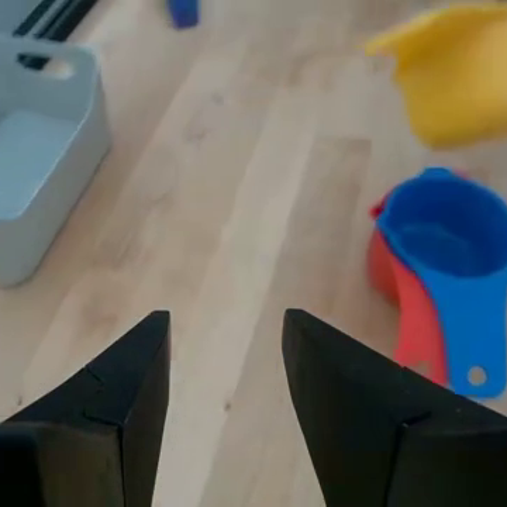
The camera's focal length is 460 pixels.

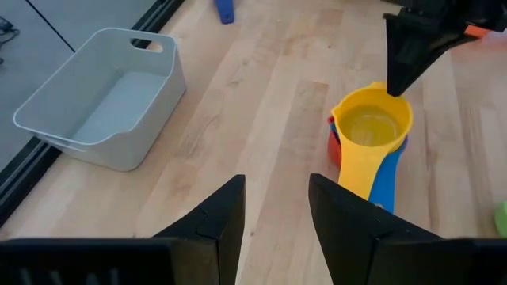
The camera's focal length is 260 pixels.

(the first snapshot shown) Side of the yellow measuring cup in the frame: right.
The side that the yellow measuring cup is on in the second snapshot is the right.
